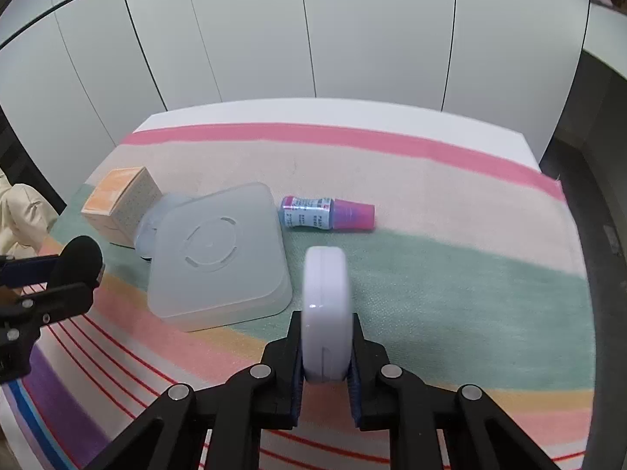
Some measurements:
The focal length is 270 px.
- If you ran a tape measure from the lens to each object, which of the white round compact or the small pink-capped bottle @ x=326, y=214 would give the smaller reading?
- the white round compact
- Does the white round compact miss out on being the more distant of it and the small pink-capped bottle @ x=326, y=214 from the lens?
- yes
